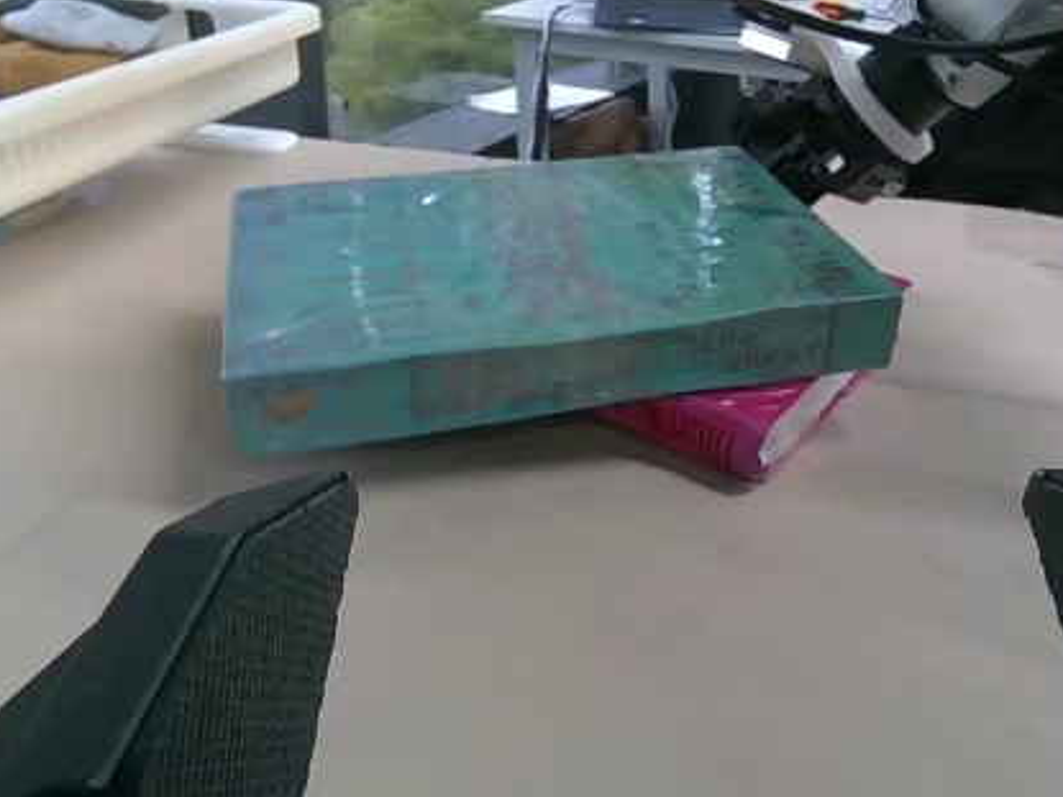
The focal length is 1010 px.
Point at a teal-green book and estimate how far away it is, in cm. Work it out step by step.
Pixel: (421, 303)
Endpoints: (226, 327), (849, 244)
Apparent size = sqrt((849 - 226)**2 + (327 - 244)**2) = 629 px
Physical size ~ 23.6 cm
Distance from the camera = focal length * physical size / apparent size = 1010 * 23.6 / 629 = 37.9 cm
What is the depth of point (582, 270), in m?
0.383
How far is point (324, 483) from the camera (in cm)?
9.3
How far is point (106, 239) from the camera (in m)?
0.539
